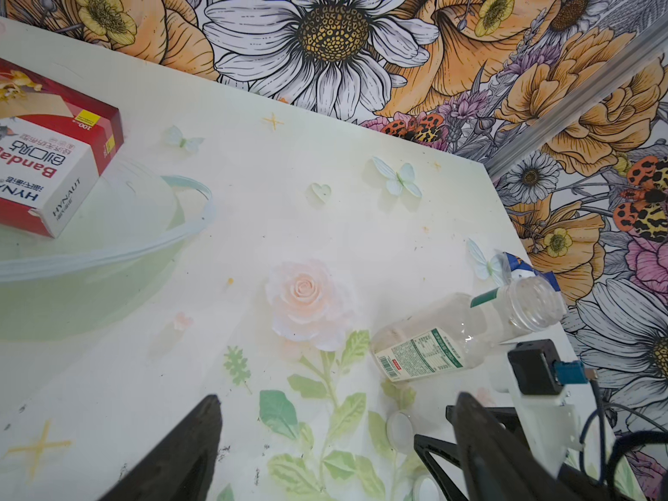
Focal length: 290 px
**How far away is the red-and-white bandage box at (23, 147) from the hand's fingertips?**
33.5 centimeters

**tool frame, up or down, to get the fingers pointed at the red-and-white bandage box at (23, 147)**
up

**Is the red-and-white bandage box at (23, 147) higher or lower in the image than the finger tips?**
higher

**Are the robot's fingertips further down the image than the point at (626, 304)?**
yes

